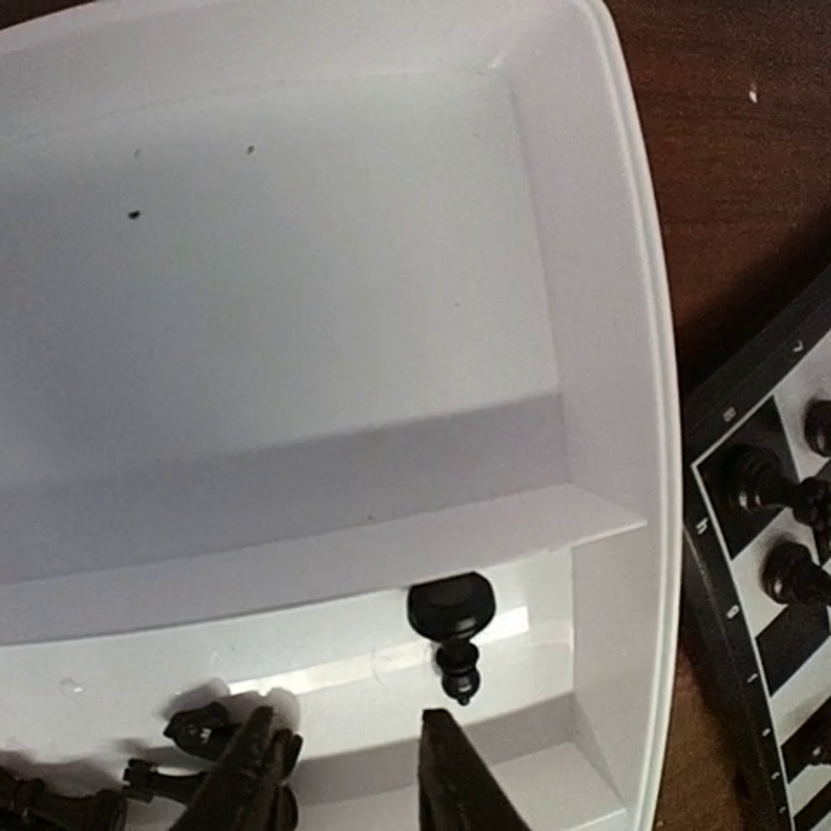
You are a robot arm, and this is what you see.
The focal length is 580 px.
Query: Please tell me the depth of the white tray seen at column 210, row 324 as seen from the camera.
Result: 0.116 metres
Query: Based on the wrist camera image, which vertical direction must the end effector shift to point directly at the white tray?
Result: Up
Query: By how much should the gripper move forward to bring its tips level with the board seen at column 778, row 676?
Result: 0.033 metres
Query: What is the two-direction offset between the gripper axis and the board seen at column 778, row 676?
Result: 0.135 metres to the right / 0.040 metres down
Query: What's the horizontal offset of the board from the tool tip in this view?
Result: 0.135 metres to the right
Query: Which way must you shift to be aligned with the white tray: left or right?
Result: Left
